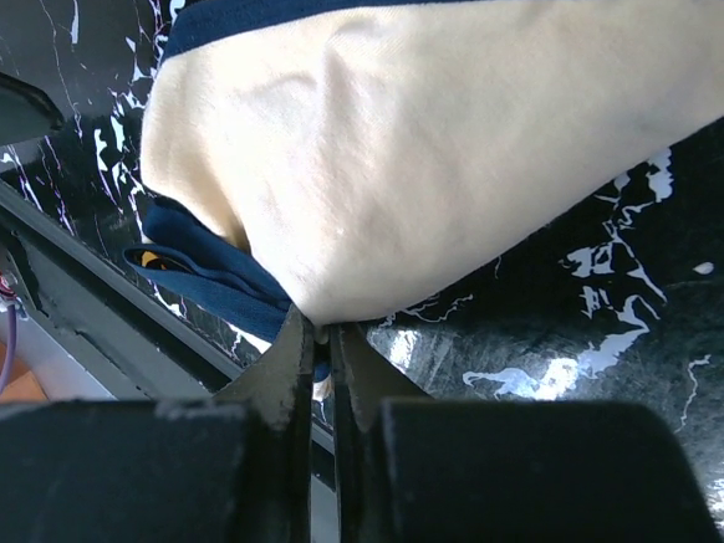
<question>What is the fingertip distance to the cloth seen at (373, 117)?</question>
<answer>74mm</answer>
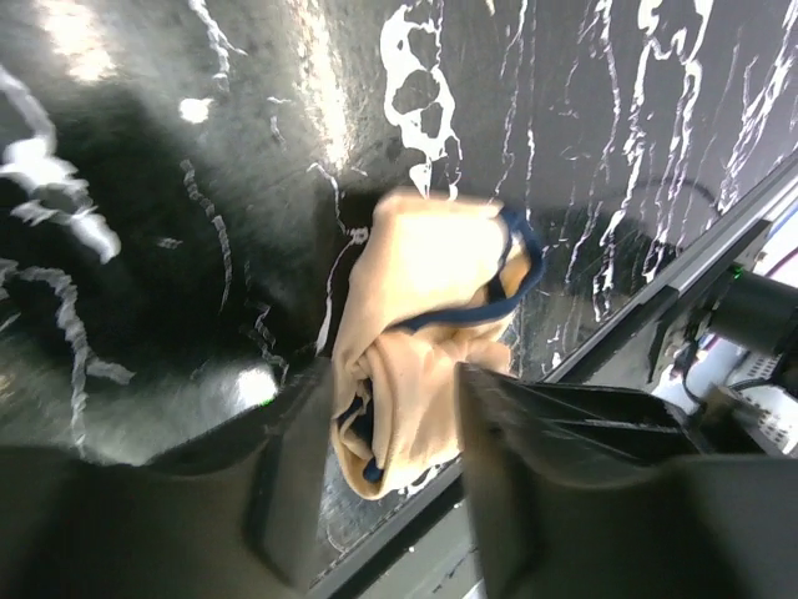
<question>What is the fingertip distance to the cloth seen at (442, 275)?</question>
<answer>34mm</answer>
